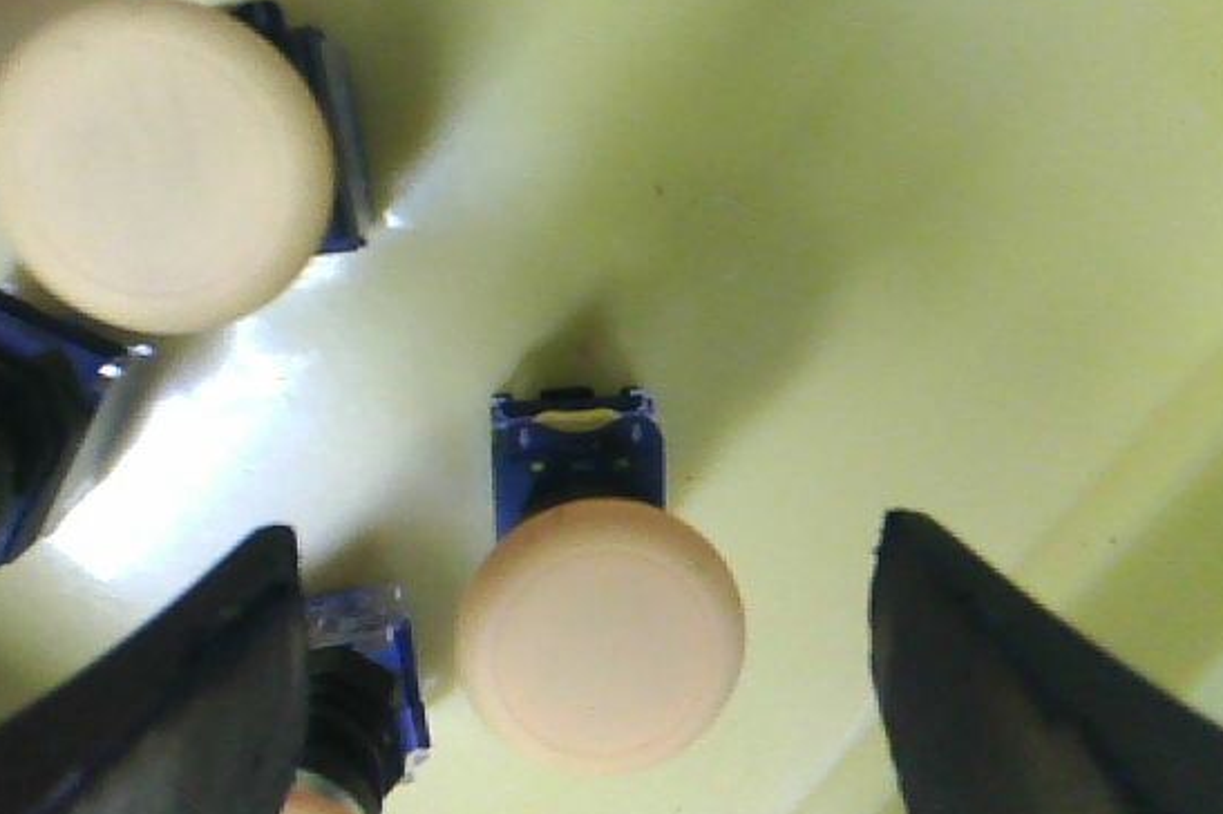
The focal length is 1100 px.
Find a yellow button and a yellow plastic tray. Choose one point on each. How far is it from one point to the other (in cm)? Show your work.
Yellow button: pixel (602, 618), depth ≈ 14.4 cm
Yellow plastic tray: pixel (870, 126), depth ≈ 20.7 cm
Gap across the image ≈ 9.0 cm
Depth gap = 20.7 - 14.4 = 6.3 cm
Straight-line distance = √(gap across the image² + depth gap²) = √(9.0² + 6.3²) = 11.0 cm
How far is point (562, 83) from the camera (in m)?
0.20
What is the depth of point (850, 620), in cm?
22.4
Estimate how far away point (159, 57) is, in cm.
12.4
